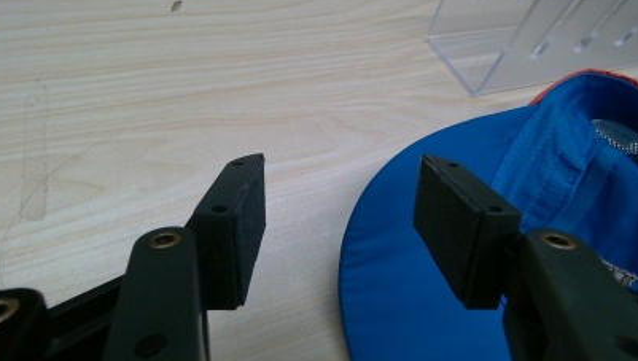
Camera-to-pixel [471, 283] range (centimetres)? Leave out the unit. -> 7.8
Checking: how far is pixel [0, 93] from my camera right now (centimetres)? Leave out the unit. -> 18.1
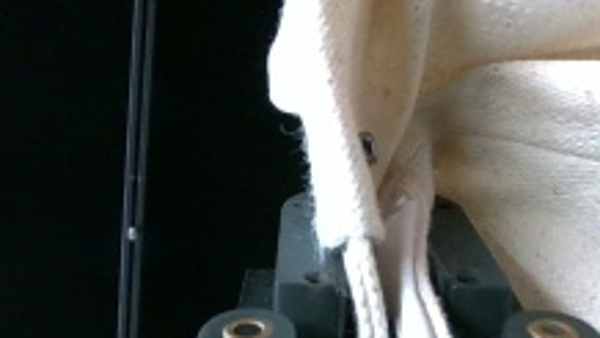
Camera-to-pixel [202, 45] range (centimetres)? Leave out the unit. -> 113.8
Checking: how far is pixel [251, 240] from my camera right now (centimetres)? Leave out the unit. -> 124.8
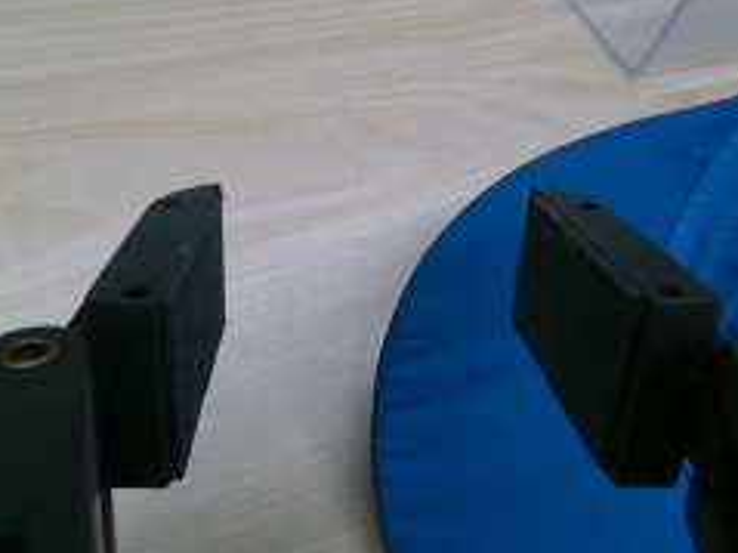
Camera-to-pixel [671, 264] range (centimetres)? Leave out the unit. -> 8.5
Checking: how far is pixel [75, 400] from my camera right now (centimetres)? Leave out the unit. -> 6.4
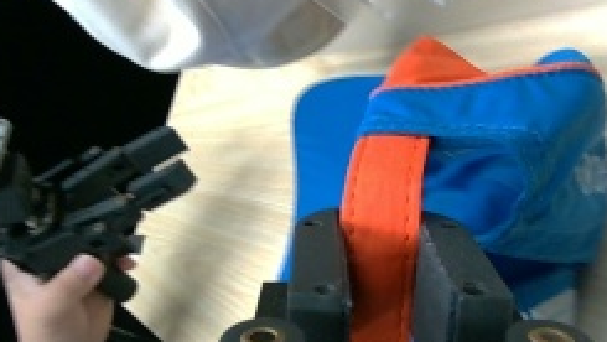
Camera-to-pixel [82, 35] range (centimetres)? Leave out the unit. -> 121.6
Checking: how far is pixel [335, 73] from my camera right now (centimetres)? Leave out the unit. -> 36.8
